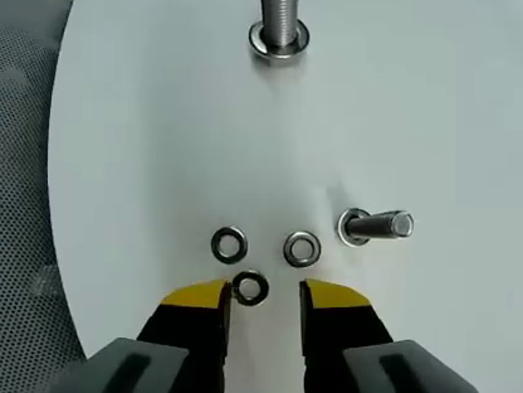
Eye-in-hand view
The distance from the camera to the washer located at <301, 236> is 13.2 centimetres.
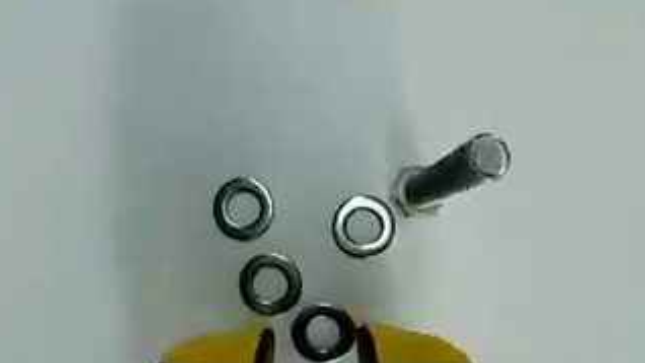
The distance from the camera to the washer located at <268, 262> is 12.5 centimetres.
